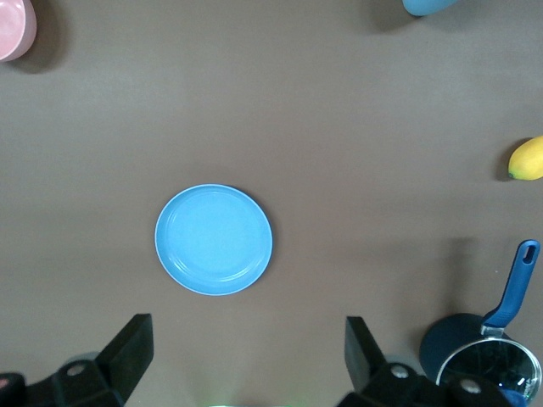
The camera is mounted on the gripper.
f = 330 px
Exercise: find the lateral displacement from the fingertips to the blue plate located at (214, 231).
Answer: Left: 0.088 m
